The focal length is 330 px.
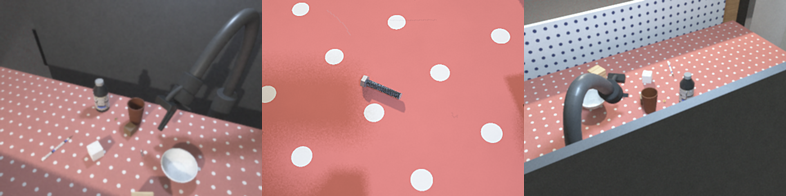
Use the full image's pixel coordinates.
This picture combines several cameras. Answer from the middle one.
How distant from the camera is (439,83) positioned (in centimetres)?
18.7

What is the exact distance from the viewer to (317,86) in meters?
0.189

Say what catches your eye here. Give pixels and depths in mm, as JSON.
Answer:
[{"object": "bolt", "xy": [379, 87], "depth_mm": 182}]

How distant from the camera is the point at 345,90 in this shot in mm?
187

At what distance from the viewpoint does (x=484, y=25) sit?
205 mm

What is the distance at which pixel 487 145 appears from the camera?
16.9 centimetres

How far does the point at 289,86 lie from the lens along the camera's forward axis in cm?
18.9

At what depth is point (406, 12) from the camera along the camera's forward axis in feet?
0.695
